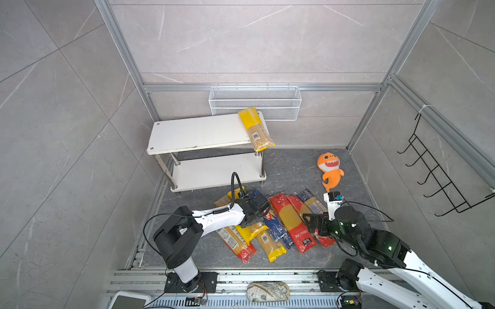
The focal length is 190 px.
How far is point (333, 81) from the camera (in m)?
0.939
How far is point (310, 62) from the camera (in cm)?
86.3
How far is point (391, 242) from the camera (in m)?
0.473
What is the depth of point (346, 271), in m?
0.657
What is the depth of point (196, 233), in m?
0.444
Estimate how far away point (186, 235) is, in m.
0.448
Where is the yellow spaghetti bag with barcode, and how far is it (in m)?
(260, 139), 0.730 m
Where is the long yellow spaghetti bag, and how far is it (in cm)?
(273, 249), 80.8 cm
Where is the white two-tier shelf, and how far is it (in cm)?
(204, 153), 121.0 cm
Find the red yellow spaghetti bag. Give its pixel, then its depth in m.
(302, 237), 0.807 m
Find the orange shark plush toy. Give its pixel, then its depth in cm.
(328, 163), 104.6 cm
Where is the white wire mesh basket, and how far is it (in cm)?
(284, 106), 89.9 cm
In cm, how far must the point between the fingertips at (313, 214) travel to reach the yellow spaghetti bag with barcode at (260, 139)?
34.9
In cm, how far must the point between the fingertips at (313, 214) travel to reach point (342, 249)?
14.9
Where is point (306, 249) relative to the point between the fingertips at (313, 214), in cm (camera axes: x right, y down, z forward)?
-0.3, 16.4, 7.2
